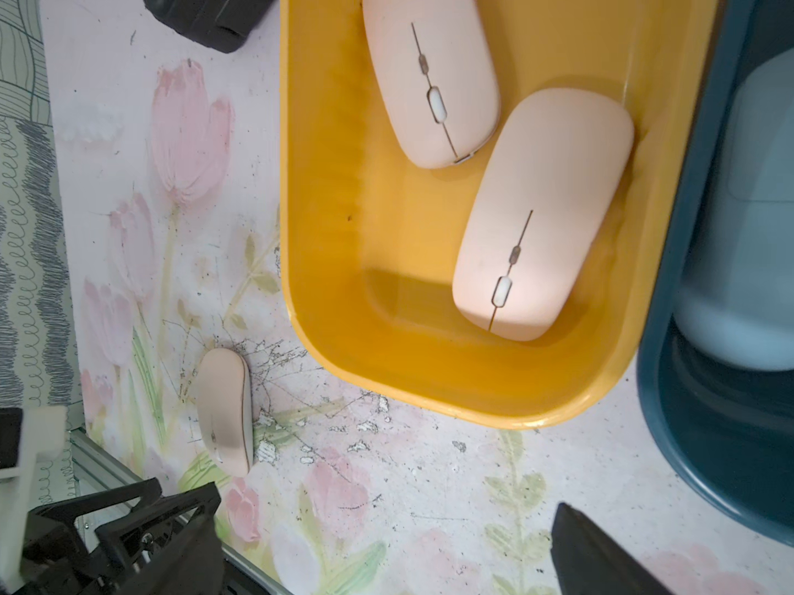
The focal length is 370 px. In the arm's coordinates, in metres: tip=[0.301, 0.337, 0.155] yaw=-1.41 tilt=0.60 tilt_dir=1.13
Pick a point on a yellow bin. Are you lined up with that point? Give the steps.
Yellow bin: pixel (373, 218)
Going straight down, the gripper lands at: (471, 428)
Offset right in the picture ≈ -0.082 m
Offset up in the picture ≈ 0.092 m
Picture right, in the arm's axes = (cos(yaw), sin(yaw)) = (cos(-1.41), sin(-1.41)) = (0.160, -0.987)
Picture up, in the arm's axes = (-sin(yaw), cos(yaw)) = (0.987, 0.160)
Move = offset right * picture right + offset up * picture up = -0.082 * (0.160, -0.987) + 0.092 * (0.987, 0.160) = (0.078, 0.096) m
New position = tip + move = (0.301, 0.337) + (0.078, 0.096) = (0.379, 0.433) m
Length of the move = sqrt(0.078^2 + 0.096^2) = 0.124 m
Lined up (within 0.02 m)? 0.124 >= 0.02, so no
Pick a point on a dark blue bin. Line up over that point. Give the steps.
Dark blue bin: pixel (783, 448)
Going straight down, the gripper lands at: (471, 428)
Offset right in the picture ≈ 0.113 m
Offset up in the picture ≈ -0.003 m
Picture right, in the arm's axes = (cos(yaw), sin(yaw)) = (cos(-1.41), sin(-1.41)) = (0.160, -0.987)
Picture up, in the arm's axes = (-sin(yaw), cos(yaw)) = (0.987, 0.160)
Move = offset right * picture right + offset up * picture up = 0.113 * (0.160, -0.987) + (-0.003) * (0.987, 0.160) = (0.015, -0.112) m
New position = tip + move = (0.301, 0.337) + (0.015, -0.112) = (0.316, 0.225) m
Length of the move = sqrt(0.015^2 + (-0.112)^2) = 0.113 m
Lined up already (within 0.02 m)? 0.113 >= 0.02, so no
